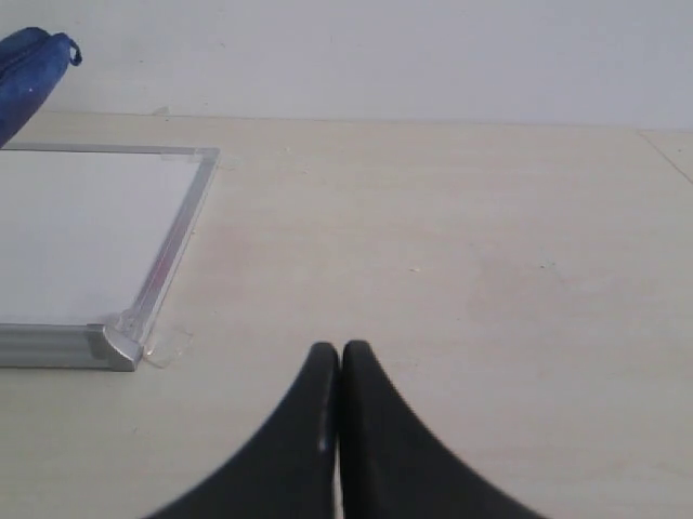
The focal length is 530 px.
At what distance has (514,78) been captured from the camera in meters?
0.63

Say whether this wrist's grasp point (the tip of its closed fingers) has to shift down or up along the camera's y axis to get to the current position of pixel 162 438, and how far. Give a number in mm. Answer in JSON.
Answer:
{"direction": "down", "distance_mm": 76}

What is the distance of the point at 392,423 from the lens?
83 millimetres

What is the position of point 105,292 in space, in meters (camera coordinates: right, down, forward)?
(-0.162, 0.037, 0.363)

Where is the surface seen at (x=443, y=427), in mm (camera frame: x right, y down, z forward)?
(55, 106, 299)

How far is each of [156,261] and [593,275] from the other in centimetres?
33.0

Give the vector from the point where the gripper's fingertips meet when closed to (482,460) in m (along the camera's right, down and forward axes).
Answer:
(0.073, 0.085, 0.162)

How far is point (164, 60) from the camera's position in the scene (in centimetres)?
63.8

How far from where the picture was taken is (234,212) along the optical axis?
48.2 centimetres

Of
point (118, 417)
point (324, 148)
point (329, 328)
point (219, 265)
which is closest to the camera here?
point (118, 417)

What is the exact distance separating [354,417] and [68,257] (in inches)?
14.42

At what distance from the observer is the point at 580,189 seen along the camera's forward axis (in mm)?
525

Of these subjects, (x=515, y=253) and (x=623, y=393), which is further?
(x=515, y=253)

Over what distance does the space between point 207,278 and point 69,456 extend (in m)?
0.15

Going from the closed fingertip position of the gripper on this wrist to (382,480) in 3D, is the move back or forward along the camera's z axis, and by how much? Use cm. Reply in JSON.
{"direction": "back", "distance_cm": 5.3}

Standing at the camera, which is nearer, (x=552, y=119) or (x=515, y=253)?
(x=515, y=253)

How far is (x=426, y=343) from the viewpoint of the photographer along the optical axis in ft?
1.16

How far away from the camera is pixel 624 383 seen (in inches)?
12.93

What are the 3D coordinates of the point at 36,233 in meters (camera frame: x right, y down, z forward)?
(-0.240, -0.004, 0.419)

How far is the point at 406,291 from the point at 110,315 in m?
0.20

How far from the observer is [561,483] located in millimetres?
272

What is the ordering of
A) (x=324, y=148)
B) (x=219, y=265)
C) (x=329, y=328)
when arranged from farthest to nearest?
(x=324, y=148), (x=219, y=265), (x=329, y=328)

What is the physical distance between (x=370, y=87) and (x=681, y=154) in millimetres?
355

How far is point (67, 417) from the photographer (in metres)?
0.30

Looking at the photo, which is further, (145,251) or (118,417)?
(145,251)

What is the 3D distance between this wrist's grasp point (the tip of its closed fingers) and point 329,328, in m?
0.24

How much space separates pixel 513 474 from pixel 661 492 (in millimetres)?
73
